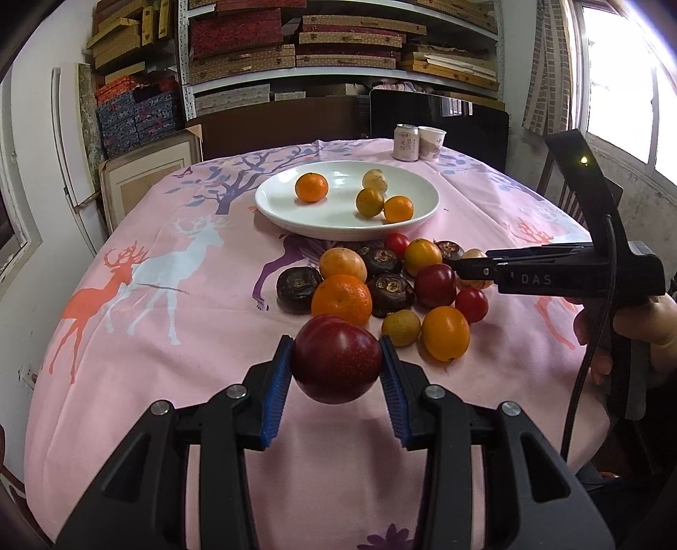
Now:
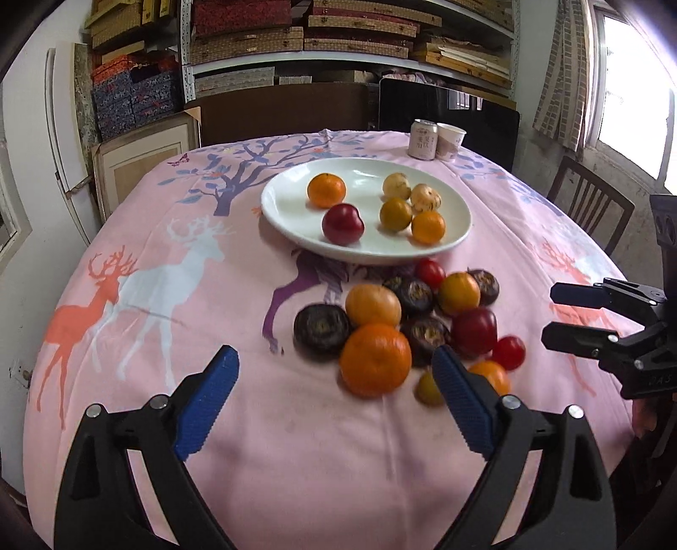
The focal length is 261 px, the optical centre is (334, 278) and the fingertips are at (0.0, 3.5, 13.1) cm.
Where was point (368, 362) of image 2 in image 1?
[330, 300]
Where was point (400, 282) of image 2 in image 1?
[367, 250]
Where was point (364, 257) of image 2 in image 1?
[337, 232]
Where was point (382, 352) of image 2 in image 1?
[343, 292]
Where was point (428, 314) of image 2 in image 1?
[392, 274]
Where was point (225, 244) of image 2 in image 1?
[224, 234]
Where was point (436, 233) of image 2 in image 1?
[404, 213]
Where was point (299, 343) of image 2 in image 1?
[281, 299]
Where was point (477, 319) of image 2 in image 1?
[435, 273]
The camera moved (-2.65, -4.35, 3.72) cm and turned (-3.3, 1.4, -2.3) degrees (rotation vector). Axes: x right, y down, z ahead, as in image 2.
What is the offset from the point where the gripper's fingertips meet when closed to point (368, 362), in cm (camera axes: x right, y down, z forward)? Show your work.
In image 1: (330, 300)
Lens distortion: small
With the camera's turn undone = (330, 300) rotated by (3.3, -1.4, 2.3) degrees = (323, 285)
Parallax in y = 285 - 362 = -77 px
Pixels from centre = 285 - 278 = 7 px
Depth = (focal length * move down - pixels from centre * move ahead) / parallax = (261 * (-4.35) - 7 * 3.72) / (-77) = (-1135.35 - 26.04) / (-77) = -1161.39 / (-77) = 15.1 cm
Right of the camera: about 2.0 cm
Down from the camera: about 5.1 cm
Offset = (right, down, depth) - fingertips = (2.0, 5.1, 15.1) - (0.0, 3.5, 13.1) = (2.0, 1.6, 2.0) cm
Between the fingers? no
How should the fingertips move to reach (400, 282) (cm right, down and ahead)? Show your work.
In image 1: (367, 250)
Lens distortion: small
With the camera's turn undone = (367, 250) rotated by (3.3, -1.4, 2.3) degrees = (362, 236)
Parallax in y = 236 - 282 = -46 px
Pixels from centre = 236 - 278 = -42 px
Depth = (focal length * move down - pixels from centre * move ahead) / parallax = (261 * (-4.35) - (-42) * 3.72) / (-46) = (-1135.35 - (-156.24)) / (-46) = -979.11 / (-46) = 21.3 cm
Right of the camera = (x - centre x) * depth / focal length = (400 - 334) * 21.3 / 261 = 5.4 cm
Down from the camera = (y - centre y) * depth / focal length = (282 - 278) * 21.3 / 261 = 0.3 cm
Offset = (right, down, depth) - fingertips = (5.4, 0.3, 21.3) - (0.0, 3.5, 13.1) = (5.4, -3.2, 8.2) cm
Between the fingers? no
